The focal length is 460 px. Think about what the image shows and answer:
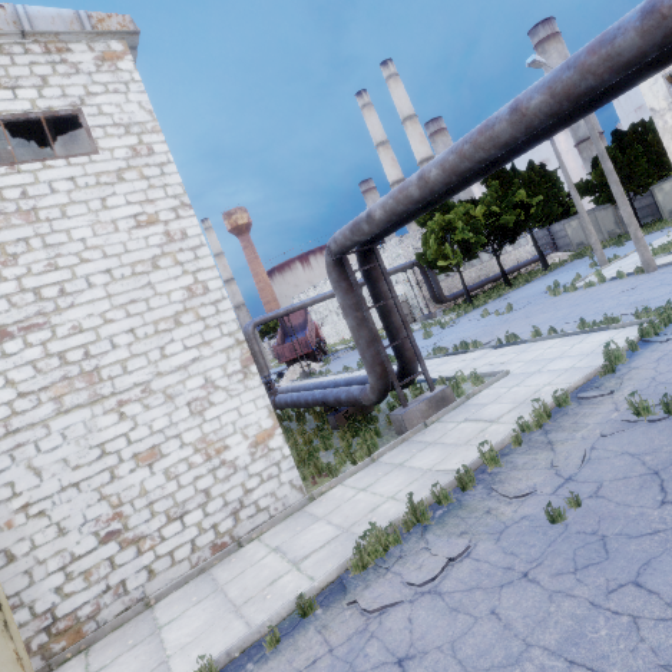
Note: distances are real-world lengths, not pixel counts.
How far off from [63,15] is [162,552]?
10955 mm

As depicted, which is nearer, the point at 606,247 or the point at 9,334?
the point at 9,334

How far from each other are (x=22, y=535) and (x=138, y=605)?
2260 mm

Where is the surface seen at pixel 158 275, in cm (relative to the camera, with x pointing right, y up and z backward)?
(-370, 130, -971)

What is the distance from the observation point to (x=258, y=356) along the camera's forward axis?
103 ft

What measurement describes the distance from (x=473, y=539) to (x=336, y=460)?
5311mm

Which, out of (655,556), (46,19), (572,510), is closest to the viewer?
(655,556)

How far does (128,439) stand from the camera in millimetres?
9099

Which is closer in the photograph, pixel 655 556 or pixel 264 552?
pixel 655 556

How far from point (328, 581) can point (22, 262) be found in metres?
7.67

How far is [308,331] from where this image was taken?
40.7m

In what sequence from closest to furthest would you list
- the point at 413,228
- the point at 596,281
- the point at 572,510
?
1. the point at 572,510
2. the point at 596,281
3. the point at 413,228

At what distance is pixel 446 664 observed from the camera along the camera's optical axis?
4.58m

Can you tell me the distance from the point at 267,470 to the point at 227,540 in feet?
4.86

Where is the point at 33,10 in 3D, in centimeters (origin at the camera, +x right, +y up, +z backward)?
(-610, 660, -899)

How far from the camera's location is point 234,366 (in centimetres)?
1017

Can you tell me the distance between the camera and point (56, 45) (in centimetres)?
938

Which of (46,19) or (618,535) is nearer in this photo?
(618,535)

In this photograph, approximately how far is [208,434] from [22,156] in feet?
32.6

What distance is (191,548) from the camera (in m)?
9.35

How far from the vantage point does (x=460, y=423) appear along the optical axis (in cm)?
1083

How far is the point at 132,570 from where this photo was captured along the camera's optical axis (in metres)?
8.87

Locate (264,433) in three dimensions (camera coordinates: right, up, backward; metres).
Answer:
(-1.52, -2.06, -10.26)
